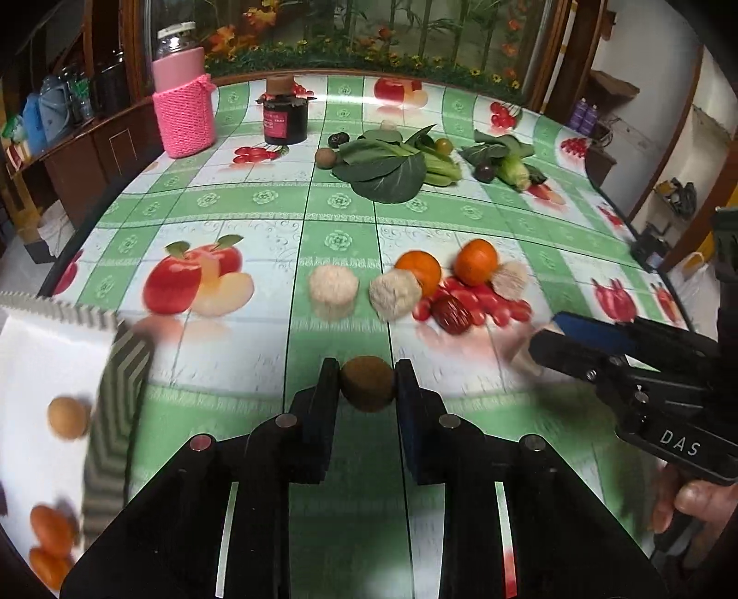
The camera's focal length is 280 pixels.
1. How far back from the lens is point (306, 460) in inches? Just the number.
2.7
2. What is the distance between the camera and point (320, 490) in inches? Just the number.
4.3
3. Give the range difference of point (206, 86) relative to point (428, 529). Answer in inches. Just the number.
5.0
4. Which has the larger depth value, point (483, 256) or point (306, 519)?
point (483, 256)
